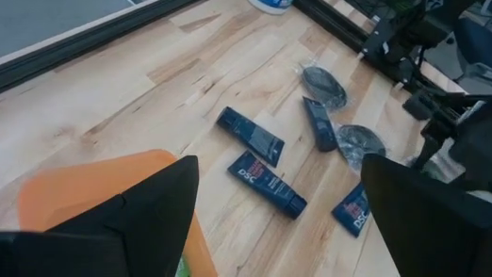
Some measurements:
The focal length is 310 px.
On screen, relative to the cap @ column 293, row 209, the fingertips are higher.
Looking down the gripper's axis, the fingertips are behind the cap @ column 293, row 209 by 209 mm.
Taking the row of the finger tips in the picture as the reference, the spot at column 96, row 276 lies below it.
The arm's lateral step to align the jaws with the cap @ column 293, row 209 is 34 mm right.
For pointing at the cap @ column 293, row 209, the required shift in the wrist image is down.
